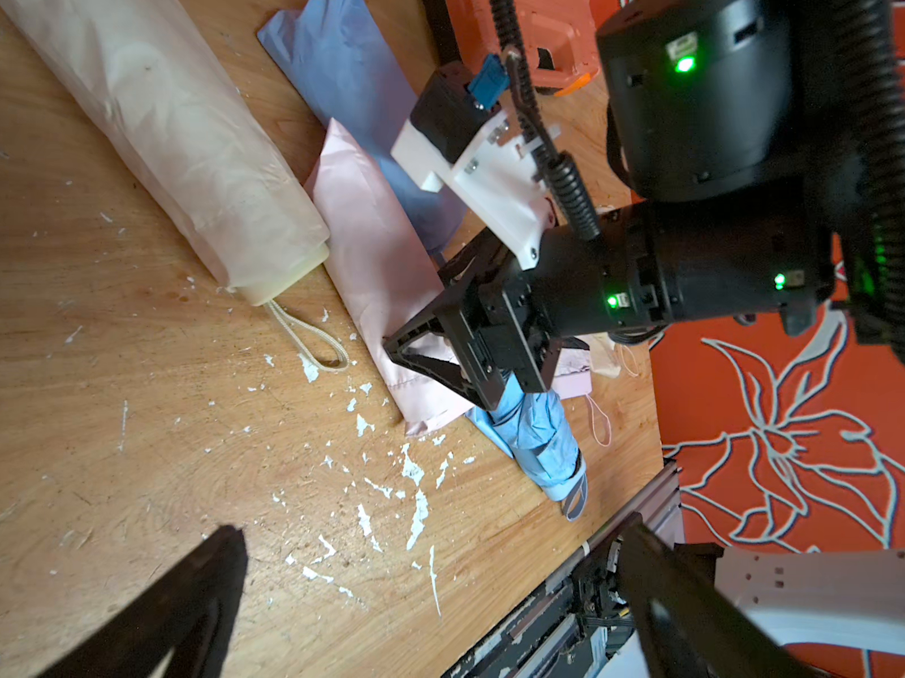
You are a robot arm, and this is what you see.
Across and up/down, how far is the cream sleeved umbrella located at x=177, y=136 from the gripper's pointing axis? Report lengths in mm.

Left 107 millimeters, up 83 millimeters.

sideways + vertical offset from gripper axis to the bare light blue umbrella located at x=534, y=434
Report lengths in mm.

Right 87 millimeters, down 131 millimeters.

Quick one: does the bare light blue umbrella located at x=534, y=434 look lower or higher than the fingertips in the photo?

Higher.

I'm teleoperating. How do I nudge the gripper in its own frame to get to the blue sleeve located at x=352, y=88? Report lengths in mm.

Left 48 millimeters, up 105 millimeters, forward 208 millimeters.

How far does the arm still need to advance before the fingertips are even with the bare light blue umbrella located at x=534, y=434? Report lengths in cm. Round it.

19 centimeters.

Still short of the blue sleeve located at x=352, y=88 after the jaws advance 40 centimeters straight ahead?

No.

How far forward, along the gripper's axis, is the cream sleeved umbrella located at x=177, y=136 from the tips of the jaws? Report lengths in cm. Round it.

11 centimeters.

